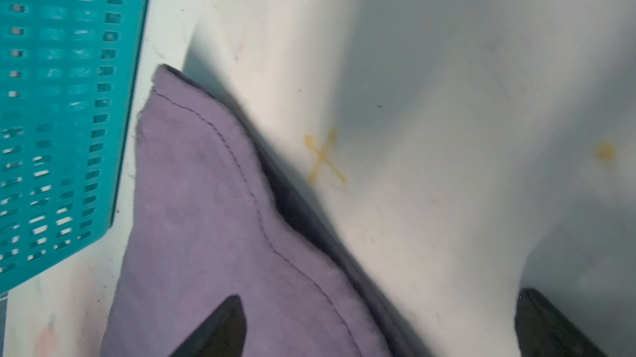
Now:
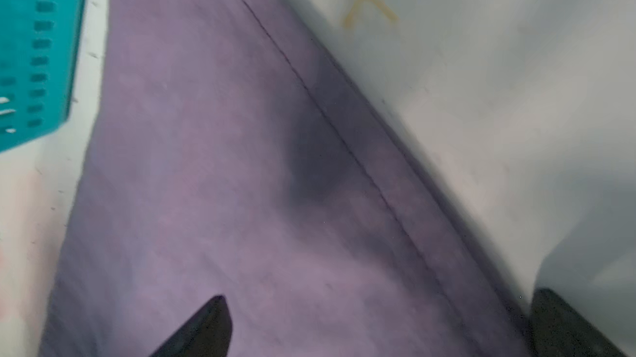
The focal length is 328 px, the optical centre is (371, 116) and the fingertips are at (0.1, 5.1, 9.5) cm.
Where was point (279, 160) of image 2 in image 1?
[261, 283]
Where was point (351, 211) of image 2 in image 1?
[319, 324]
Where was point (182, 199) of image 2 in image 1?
[194, 308]
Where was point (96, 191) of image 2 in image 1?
[130, 293]
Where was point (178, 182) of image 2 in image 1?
[188, 296]
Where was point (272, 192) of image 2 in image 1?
[256, 308]
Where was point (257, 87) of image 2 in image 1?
[244, 223]
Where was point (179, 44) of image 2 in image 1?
[188, 182]
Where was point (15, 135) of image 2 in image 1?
[71, 245]
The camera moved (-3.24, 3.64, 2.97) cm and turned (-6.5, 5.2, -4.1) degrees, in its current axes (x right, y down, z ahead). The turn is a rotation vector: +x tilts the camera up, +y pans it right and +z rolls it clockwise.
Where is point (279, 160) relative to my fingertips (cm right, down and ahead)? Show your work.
In image 1: (261, 283)
Lens distortion: small, but non-square pixels can throw off triangulation
Depth ≈ 12.8 cm
Right of the camera = (x − centre x) × depth / focal length = (279 − 371) × 12.8 / 328 = -3.6 cm
Down from the camera = (y − centre y) × depth / focal length = (160 − 116) × 12.8 / 328 = 1.7 cm
Offset = (right, down, depth) − fingertips = (-3.6, 1.7, 12.8) − (0.1, 5.1, 9.5) = (-3.7, -3.4, 3.3) cm
Between the fingers? no
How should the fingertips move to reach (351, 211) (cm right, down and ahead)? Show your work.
In image 1: (319, 324)
Lens distortion: small, but non-square pixels can throw off triangulation
Depth ≈ 12.1 cm
Right of the camera ≈ -0.7 cm
Down from the camera ≈ 3.3 cm
Offset = (right, down, depth) − fingertips = (-0.7, 3.3, 12.1) − (0.1, 5.1, 9.5) = (-0.8, -1.8, 2.6) cm
Between the fingers? no
